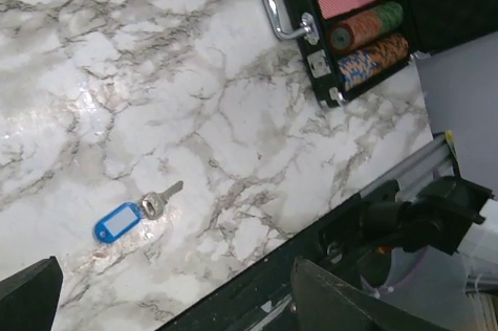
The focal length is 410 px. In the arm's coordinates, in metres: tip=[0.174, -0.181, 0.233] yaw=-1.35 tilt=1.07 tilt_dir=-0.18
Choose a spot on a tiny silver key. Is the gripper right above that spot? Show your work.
Tiny silver key: at (153, 202)
Spot straight below the gripper: (26, 254)
Error right in the picture ≈ 0.115 m
Error up in the picture ≈ 0.048 m
Picture right, in the arm's axes = (cos(yaw), sin(yaw)) = (cos(-1.35), sin(-1.35)) = (0.219, -0.976)
Picture up, in the arm's axes = (-sin(yaw), cos(yaw)) = (0.976, 0.219)
Move = error right × picture right + error up × picture up = 0.115 × (0.219, -0.976) + 0.048 × (0.976, 0.219) = (0.072, -0.102) m
New position = tip + move = (0.174, -0.181) + (0.072, -0.102) = (0.246, -0.283) m
Distance to move = √(0.072² + (-0.102)²) = 0.125 m
Lined up (within 0.02 m)? 0.125 ≥ 0.02, so no
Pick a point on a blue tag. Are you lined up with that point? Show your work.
Blue tag: at (118, 222)
Spot straight below the gripper: (26, 254)
Error right in the picture ≈ 0.078 m
Error up in the picture ≈ 0.028 m
Picture right, in the arm's axes = (cos(yaw), sin(yaw)) = (cos(-1.35), sin(-1.35)) = (0.219, -0.976)
Picture up, in the arm's axes = (-sin(yaw), cos(yaw)) = (0.976, 0.219)
Move = error right × picture right + error up × picture up = 0.078 × (0.219, -0.976) + 0.028 × (0.976, 0.219) = (0.044, -0.070) m
New position = tip + move = (0.174, -0.181) + (0.044, -0.070) = (0.218, -0.251) m
Distance to move = √(0.044² + (-0.070)²) = 0.083 m
Lined up (within 0.02 m)? 0.083 ≥ 0.02, so no
